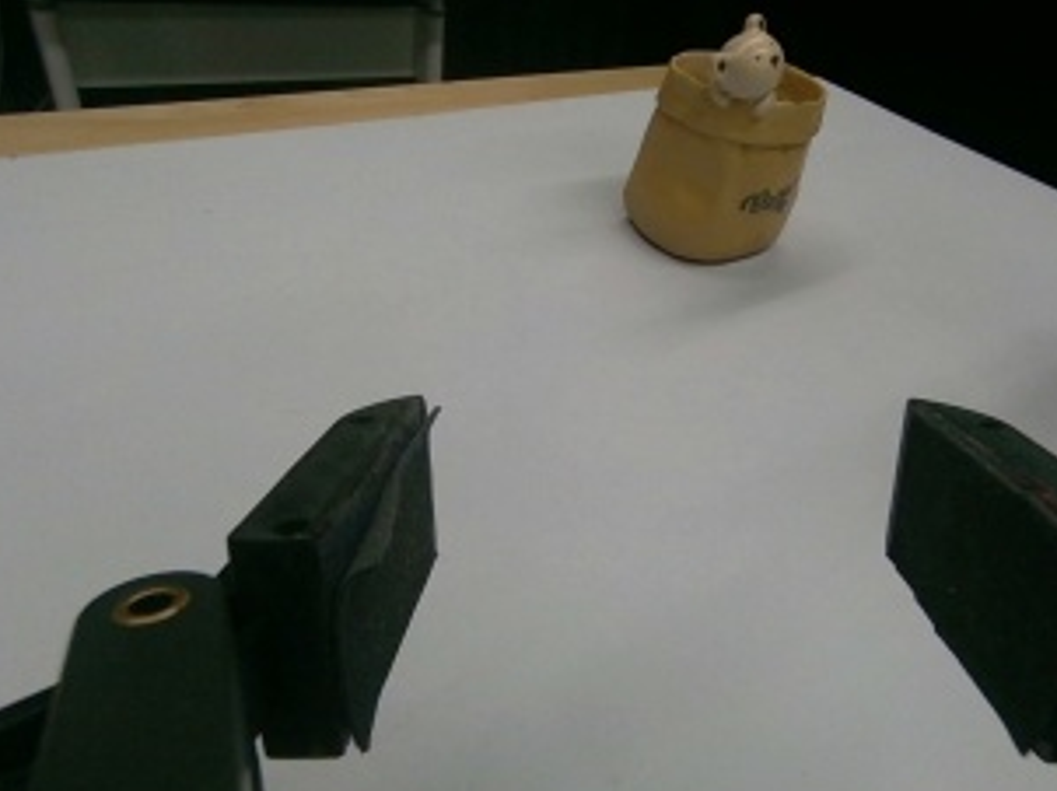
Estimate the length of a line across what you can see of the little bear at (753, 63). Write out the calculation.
Actual size ≈ 2.7 cm
Opposite edges: (719, 53), (783, 72)
Size in the image = √((783 - 719)² + (72 - 53)²) = 67 px
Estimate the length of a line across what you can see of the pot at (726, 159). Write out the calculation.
Actual size ≈ 7.3 cm
Opposite edges: (654, 114), (802, 166)
Size in the image = √((802 - 654)² + (166 - 114)²) = 157 px
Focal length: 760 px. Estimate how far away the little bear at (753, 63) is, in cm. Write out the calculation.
Depth = focal length · actual size / size in the image = 760 · 2.7 / 67 = 30.6 cm
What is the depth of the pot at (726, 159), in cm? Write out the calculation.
Depth = focal length · actual size / size in the image = 760 · 7.3 / 157 = 35.3 cm
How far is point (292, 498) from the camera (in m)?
0.07
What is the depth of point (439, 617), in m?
0.20
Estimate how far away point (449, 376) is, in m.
0.27
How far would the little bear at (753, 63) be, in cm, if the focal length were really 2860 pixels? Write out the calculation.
Depth = focal length · actual size / size in the image = 2860 · 2.7 / 67 = 115.3 cm
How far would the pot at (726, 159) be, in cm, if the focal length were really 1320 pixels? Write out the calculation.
Depth = focal length · actual size / size in the image = 1320 · 7.3 / 157 = 61.4 cm
